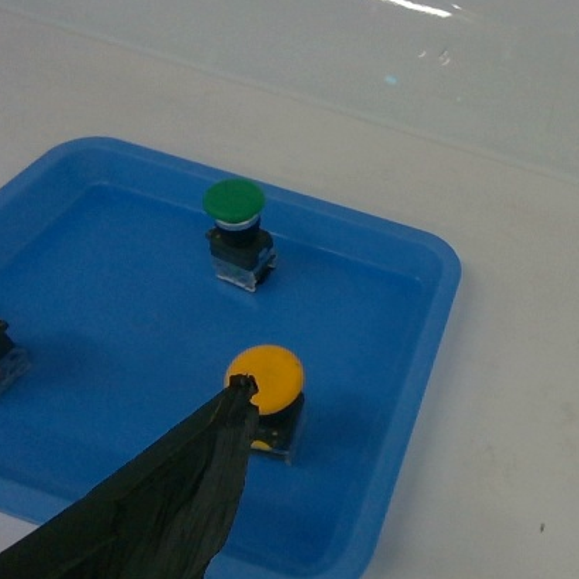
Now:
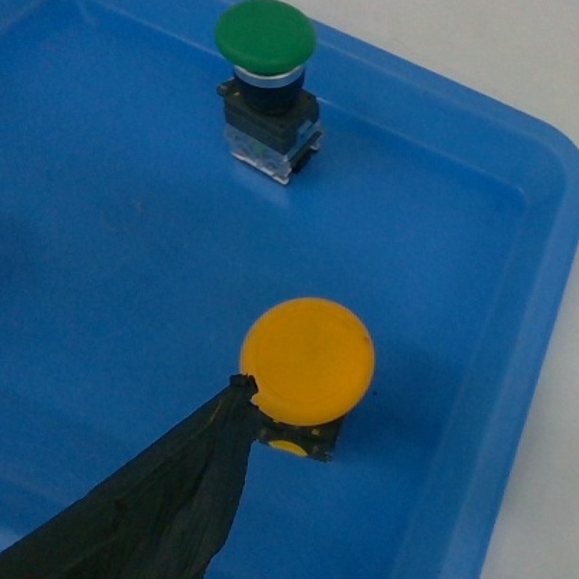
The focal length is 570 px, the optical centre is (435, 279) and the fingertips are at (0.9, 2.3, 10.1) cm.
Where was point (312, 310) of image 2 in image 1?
[265, 351]
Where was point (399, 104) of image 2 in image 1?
[329, 231]
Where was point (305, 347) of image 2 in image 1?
[261, 371]
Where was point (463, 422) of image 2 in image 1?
[378, 432]
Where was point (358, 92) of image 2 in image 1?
[301, 227]
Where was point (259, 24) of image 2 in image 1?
[230, 192]
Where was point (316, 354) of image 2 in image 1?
[268, 374]
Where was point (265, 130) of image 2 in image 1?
[237, 257]
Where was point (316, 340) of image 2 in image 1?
[267, 366]
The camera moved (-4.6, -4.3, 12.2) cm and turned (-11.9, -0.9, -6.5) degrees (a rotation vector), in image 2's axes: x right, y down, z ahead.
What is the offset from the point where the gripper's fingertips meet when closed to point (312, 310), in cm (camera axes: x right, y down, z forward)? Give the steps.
In image 1: (265, 351)
Lens distortion: small
With the camera's turn undone = (265, 351) rotated by (11.9, 0.9, 6.5) degrees = (275, 213)
Parallax in y = 213 - 310 = -97 px
Pixels from centre = 213 - 279 = -66 px
Depth = (focal length * move down - pixels from centre * move ahead) / parallax = (570 * (-4.3) - (-66) * 12.2) / (-97) = (-2451 - (-805.2)) / (-97) = -1645.8 / (-97) = 17.0 cm
Right of the camera = (x - centre x) * depth / focal length = (312 - 435) * 17.0 / 570 = -3.7 cm
Down from the camera = (y - centre y) * depth / focal length = (310 - 279) * 17.0 / 570 = 0.9 cm
Offset = (right, down, depth) - fingertips = (-3.7, 0.9, 17.0) - (0.9, 2.3, 10.1) = (-4.6, -1.4, 6.9) cm
Would closing now pinch that exact spot? no
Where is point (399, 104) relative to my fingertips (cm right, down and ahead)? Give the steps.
In image 1: (329, 231)
Lens distortion: small
With the camera's turn undone = (329, 231) rotated by (11.9, 0.9, 6.5) degrees = (347, 96)
Parallax in x = 347 - 399 = -52 px
Pixels from centre = 347 - 435 = -88 px
Depth = (focal length * move right - pixels from centre * move ahead) / parallax = (570 * (-4.6) - (-88) * 12.2) / (-52) = (-2622 - (-1073.6)) / (-52) = -1548.4 / (-52) = 29.8 cm
Right of the camera = (x - centre x) * depth / focal length = (399 - 435) * 29.8 / 570 = -1.9 cm
Down from the camera = (y - centre y) * depth / focal length = (104 - 279) * 29.8 / 570 = -9.1 cm
Offset = (right, down, depth) - fingertips = (-1.9, -9.1, 29.8) - (0.9, 2.3, 10.1) = (-2.8, -11.4, 19.7) cm
Would closing now pinch that exact spot? no
